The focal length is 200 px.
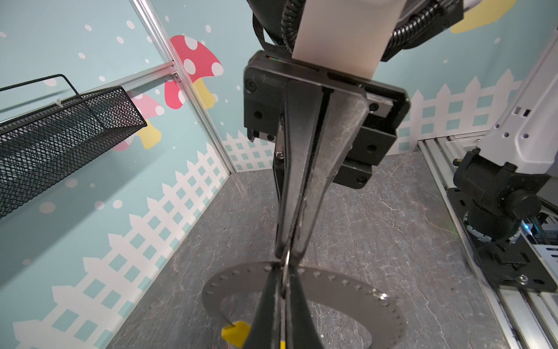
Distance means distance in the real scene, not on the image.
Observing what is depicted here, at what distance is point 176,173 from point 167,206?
10.8 cm

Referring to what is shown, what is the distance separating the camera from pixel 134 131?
1.323ft

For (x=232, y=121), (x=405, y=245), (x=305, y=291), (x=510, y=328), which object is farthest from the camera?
(x=232, y=121)

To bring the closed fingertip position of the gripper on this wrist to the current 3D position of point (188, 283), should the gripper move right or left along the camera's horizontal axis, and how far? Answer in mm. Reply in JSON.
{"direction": "left", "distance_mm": 235}

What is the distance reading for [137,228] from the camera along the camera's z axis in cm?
54.4

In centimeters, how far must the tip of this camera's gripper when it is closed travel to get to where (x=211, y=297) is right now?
4.9

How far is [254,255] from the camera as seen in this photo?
48.5 cm

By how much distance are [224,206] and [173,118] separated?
0.338 m

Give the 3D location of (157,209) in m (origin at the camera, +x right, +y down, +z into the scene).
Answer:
(-0.386, 0.117, 0.600)

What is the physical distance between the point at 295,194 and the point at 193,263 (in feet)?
1.840

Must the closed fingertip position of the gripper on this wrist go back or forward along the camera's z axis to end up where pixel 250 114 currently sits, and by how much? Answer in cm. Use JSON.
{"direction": "forward", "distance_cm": 4.3}

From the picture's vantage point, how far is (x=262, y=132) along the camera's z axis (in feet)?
0.497

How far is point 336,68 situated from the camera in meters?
0.121

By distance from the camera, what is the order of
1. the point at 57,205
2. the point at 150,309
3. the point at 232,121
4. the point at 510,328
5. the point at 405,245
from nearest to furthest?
1. the point at 510,328
2. the point at 405,245
3. the point at 57,205
4. the point at 150,309
5. the point at 232,121

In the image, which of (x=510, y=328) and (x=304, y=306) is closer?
(x=304, y=306)

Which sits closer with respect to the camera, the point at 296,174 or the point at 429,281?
the point at 296,174

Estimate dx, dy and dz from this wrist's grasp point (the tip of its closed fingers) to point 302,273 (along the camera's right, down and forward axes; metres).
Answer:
(0.010, -0.004, -0.002)

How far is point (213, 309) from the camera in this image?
123 mm

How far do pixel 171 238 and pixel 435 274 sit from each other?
2.269 feet

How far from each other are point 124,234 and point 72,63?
1.320ft

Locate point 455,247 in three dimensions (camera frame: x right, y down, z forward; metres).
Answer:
(0.311, 0.134, 0.351)

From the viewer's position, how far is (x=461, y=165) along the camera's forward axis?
31.7 centimetres

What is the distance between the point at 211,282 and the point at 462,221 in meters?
0.468

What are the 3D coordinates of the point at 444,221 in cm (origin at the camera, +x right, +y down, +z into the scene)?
(32.7, 10.0, 39.4)

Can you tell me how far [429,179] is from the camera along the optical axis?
0.487 meters

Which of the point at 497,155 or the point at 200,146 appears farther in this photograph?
the point at 200,146

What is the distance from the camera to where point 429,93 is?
0.535 m
